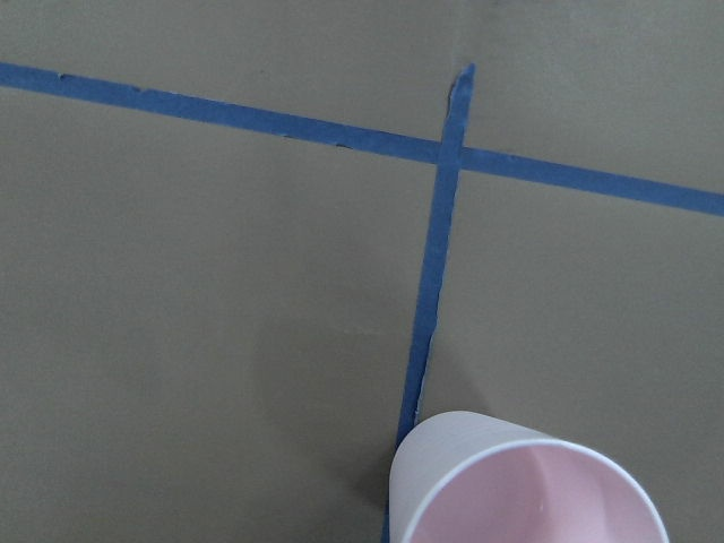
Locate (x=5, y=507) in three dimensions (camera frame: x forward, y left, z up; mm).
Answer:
(210, 144, -94)

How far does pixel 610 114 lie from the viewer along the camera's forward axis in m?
0.233

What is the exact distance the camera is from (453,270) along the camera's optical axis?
0.740 feet

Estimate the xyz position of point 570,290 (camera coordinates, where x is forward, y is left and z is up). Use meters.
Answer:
(0.228, -0.090, -0.007)

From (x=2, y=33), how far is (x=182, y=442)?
7.33 inches

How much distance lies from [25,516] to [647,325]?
0.272 m

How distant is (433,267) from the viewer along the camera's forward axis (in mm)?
225

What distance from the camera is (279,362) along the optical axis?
0.219 m

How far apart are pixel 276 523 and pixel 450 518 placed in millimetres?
72

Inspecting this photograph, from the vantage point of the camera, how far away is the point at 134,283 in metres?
0.217

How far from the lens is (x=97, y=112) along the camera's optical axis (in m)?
0.219

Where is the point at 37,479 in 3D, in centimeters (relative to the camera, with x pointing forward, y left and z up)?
(21.2, 13.1, -8.3)

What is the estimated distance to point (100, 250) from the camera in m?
0.217

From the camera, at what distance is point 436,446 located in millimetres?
186

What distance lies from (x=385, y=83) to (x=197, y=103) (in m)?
0.080

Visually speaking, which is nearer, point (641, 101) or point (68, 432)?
point (68, 432)

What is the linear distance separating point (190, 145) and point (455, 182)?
0.113 m

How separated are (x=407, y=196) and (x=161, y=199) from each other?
0.103 meters

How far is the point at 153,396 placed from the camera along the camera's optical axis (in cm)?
21.6
